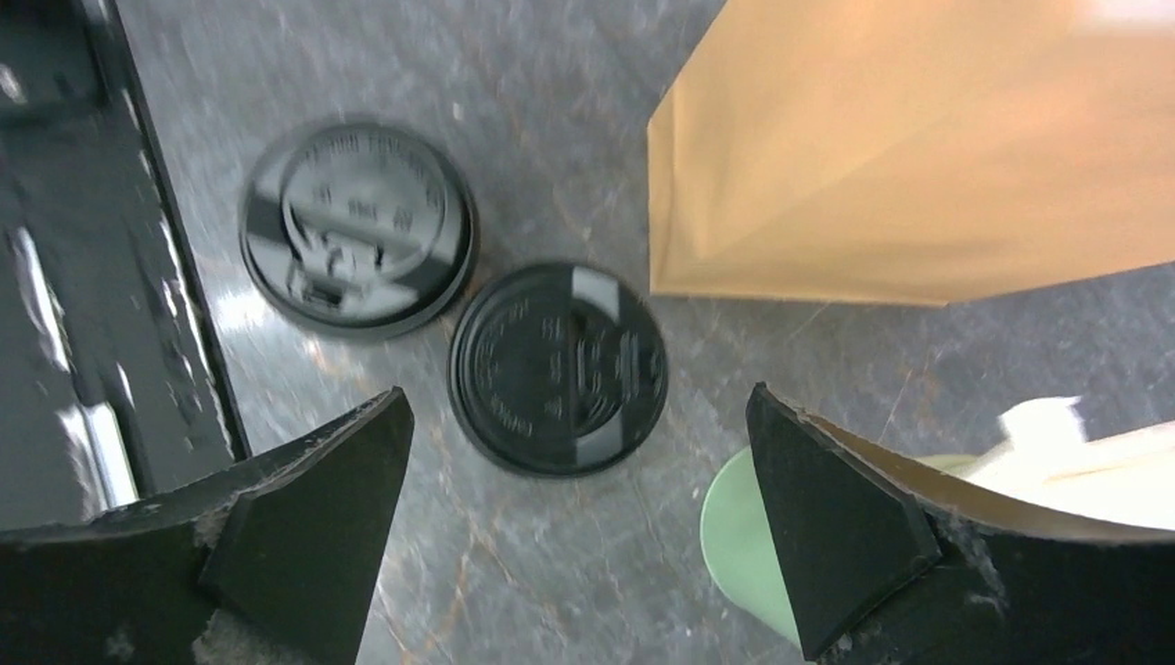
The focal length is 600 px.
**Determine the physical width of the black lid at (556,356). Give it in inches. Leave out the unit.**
3.4

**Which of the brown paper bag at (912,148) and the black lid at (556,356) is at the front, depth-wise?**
brown paper bag

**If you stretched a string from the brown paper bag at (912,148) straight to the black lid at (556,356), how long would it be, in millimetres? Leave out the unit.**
137

